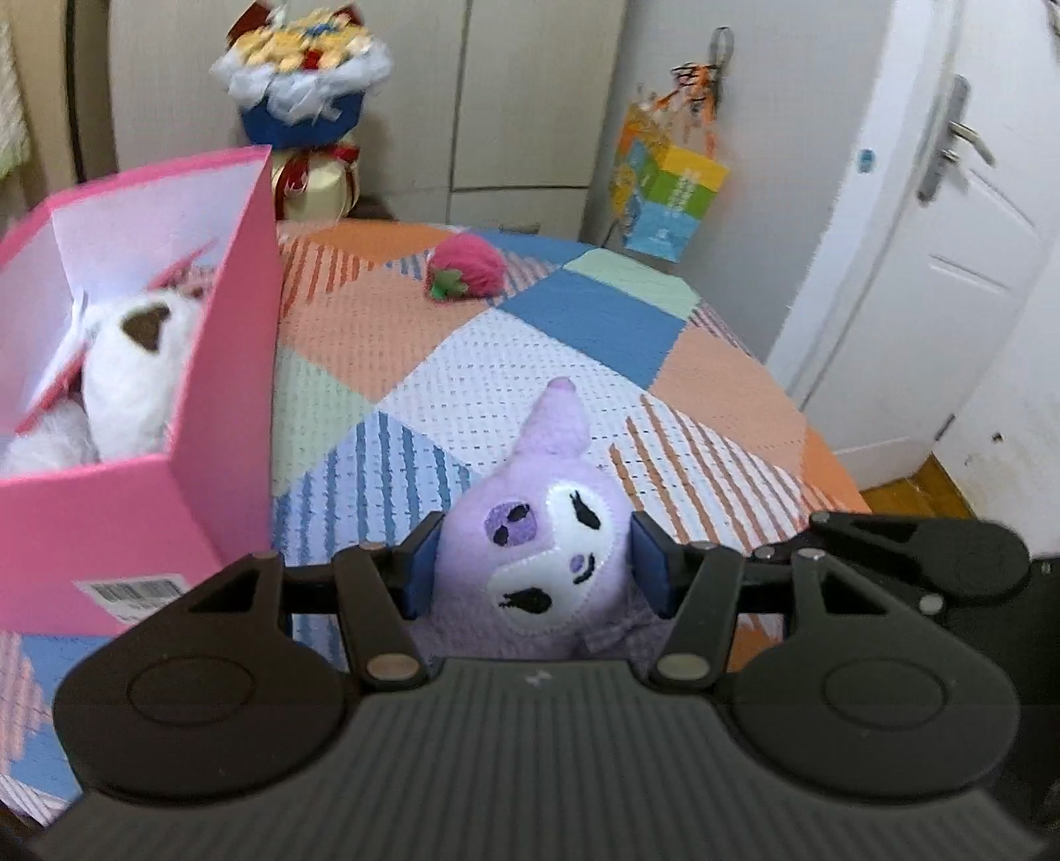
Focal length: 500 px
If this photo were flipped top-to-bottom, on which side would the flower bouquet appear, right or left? Left
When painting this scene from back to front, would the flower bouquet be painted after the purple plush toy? No
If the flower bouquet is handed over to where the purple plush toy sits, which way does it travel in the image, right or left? Right
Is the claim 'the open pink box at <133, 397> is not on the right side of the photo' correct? Yes
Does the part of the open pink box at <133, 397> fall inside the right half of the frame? No
